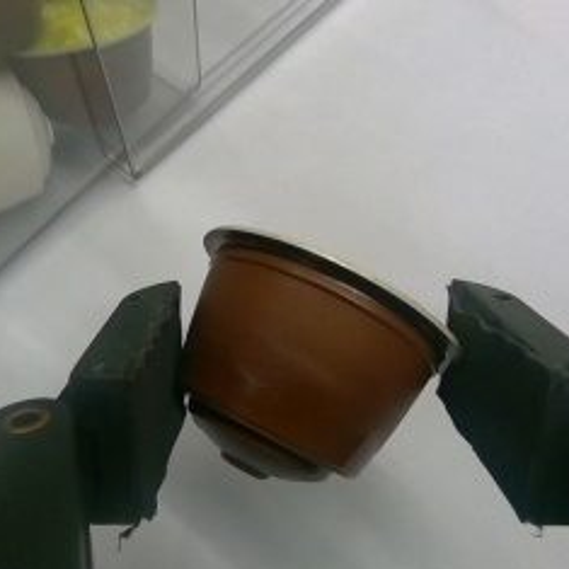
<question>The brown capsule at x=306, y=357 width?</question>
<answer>Around 3.6 centimetres across.</answer>
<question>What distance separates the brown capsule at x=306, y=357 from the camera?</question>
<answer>Somewhere near 7.5 centimetres.</answer>
